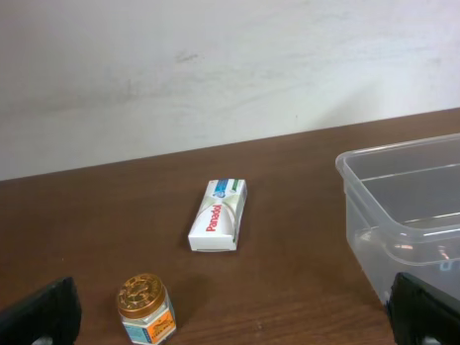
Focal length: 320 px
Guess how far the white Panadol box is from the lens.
0.350 meters
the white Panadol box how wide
0.049 meters
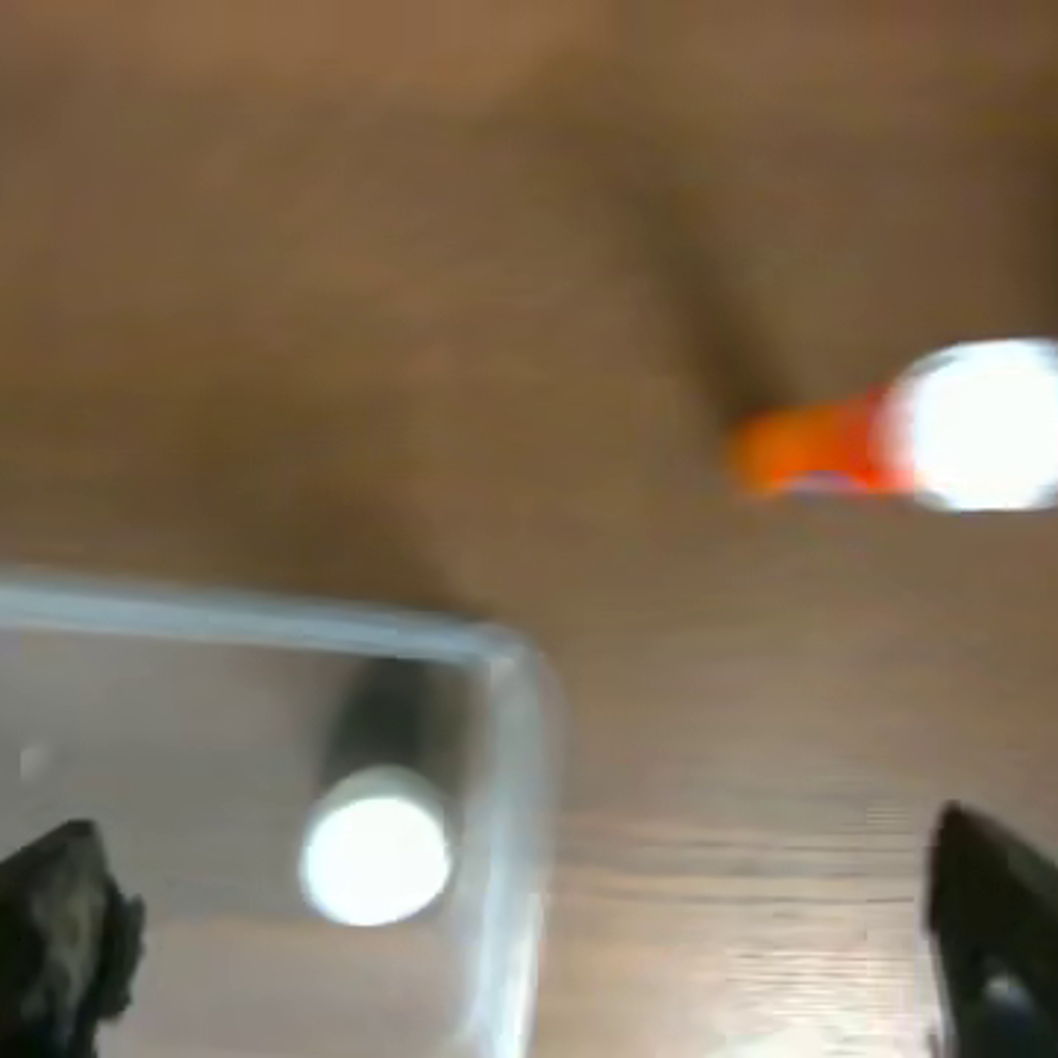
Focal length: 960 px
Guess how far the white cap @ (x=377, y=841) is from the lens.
0.214 meters
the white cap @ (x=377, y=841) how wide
0.032 meters
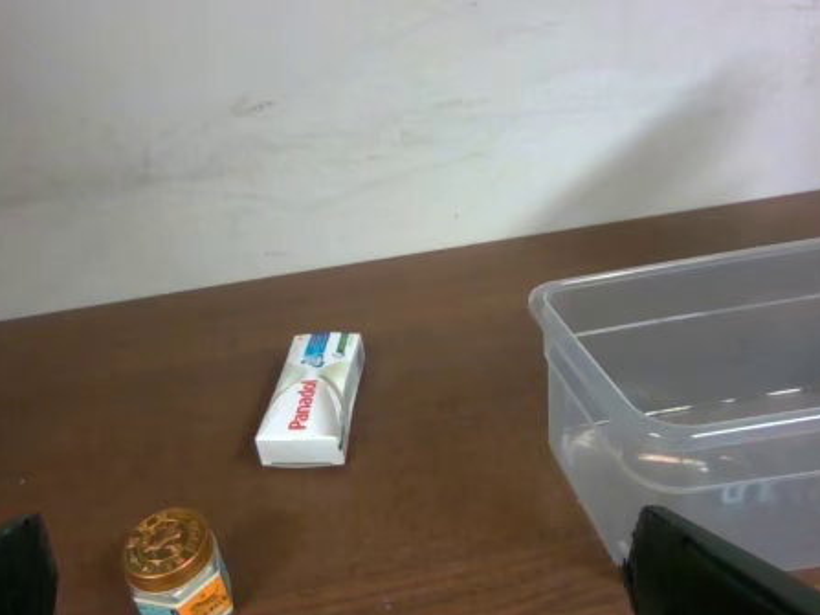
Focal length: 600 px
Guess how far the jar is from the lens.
0.247 meters
